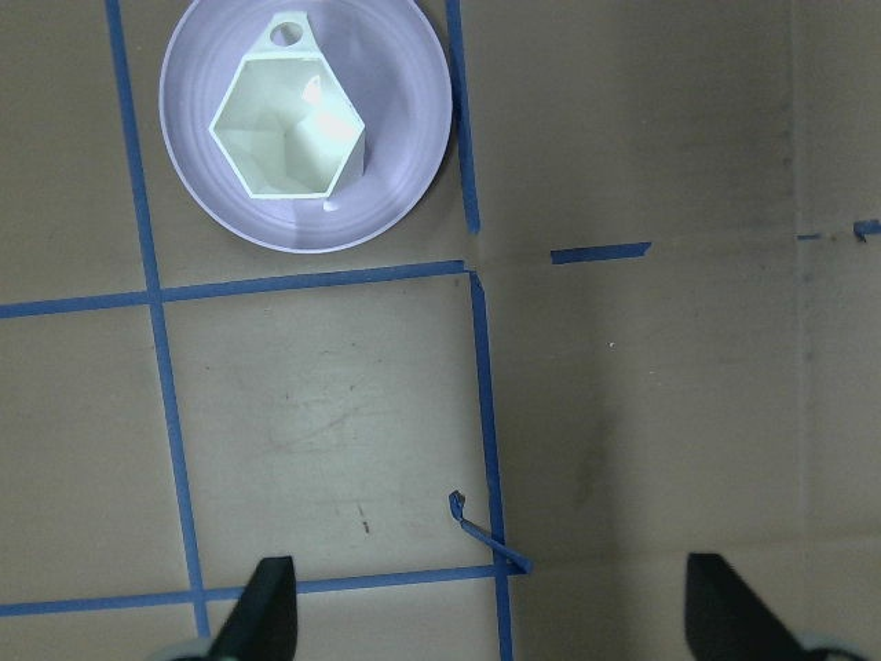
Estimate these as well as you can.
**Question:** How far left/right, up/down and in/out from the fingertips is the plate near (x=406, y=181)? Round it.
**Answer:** Left 2 inches, up 5 inches and forward 12 inches

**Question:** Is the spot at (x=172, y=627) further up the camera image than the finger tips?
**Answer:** No

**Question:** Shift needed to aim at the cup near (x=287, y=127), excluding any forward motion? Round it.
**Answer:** Left 5 inches and up 7 inches

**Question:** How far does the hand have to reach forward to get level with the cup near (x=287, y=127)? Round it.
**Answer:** 12 inches

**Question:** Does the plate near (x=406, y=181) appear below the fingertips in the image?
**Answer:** No

